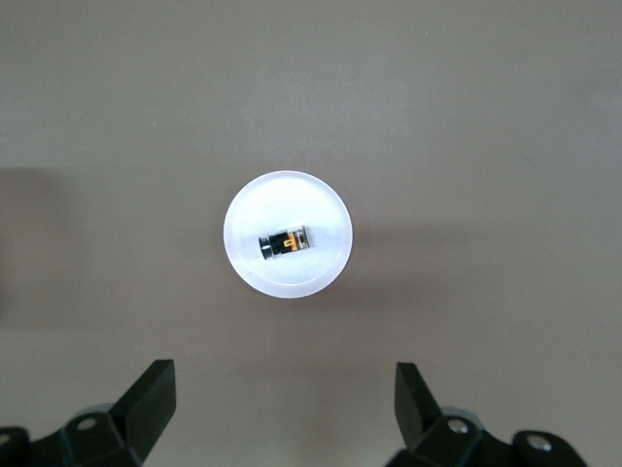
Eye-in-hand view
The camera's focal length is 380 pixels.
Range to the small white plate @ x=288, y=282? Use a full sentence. Measured from the camera, the small white plate @ x=288, y=282 is 57 cm away.
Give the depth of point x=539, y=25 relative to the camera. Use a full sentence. Point x=539, y=25 sits 49 cm from the camera.
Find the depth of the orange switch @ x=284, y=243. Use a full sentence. The depth of the orange switch @ x=284, y=243 is 52 cm.
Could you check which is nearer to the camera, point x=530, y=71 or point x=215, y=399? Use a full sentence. In the comparison between point x=530, y=71 and point x=215, y=399, the closer to the camera is point x=530, y=71.
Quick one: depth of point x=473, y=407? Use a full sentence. Along the camera's viewing axis, point x=473, y=407 is 59 cm out.
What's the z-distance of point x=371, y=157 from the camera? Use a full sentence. Point x=371, y=157 appears at a camera distance of 53 cm.
